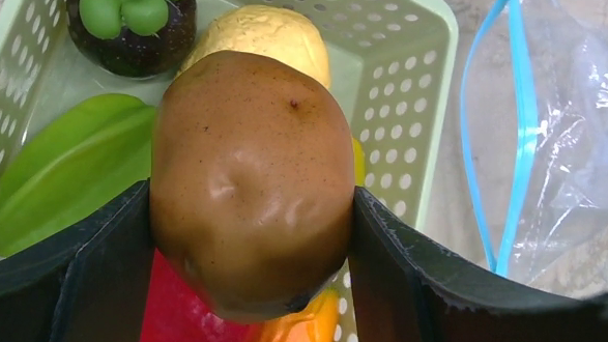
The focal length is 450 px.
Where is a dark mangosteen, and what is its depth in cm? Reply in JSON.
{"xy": [132, 13], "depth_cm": 20.0}
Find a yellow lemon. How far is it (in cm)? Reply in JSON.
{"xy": [266, 34], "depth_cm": 22.2}
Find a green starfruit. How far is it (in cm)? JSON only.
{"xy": [64, 174], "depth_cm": 19.6}
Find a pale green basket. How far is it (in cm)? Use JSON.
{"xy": [413, 8], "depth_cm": 24.9}
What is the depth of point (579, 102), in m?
0.416
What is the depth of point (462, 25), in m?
0.370
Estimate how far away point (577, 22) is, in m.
0.431
